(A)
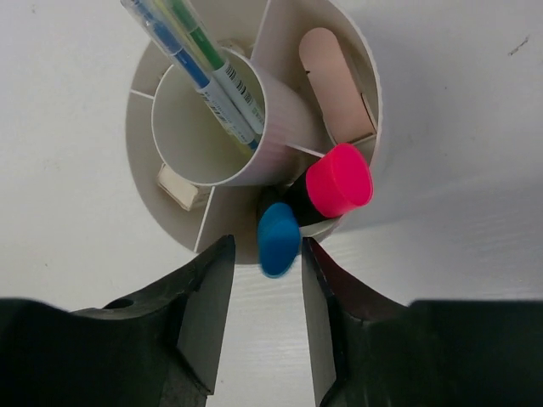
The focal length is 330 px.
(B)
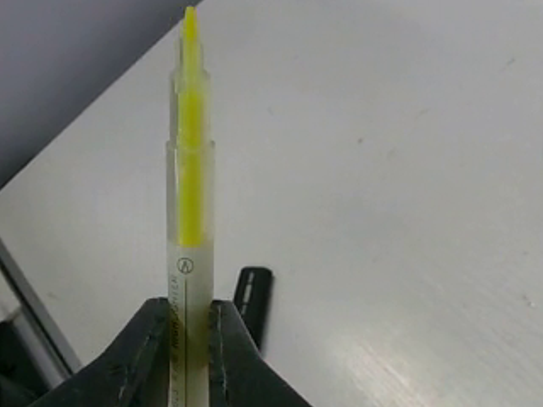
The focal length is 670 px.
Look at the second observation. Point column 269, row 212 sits 49.7 cm from the camera.
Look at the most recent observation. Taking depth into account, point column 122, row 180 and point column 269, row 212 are 15.0 cm apart.
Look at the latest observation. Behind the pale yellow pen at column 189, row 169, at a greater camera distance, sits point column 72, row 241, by 42.2 cm.
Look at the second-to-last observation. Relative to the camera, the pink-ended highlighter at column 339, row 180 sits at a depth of 11.6 cm.
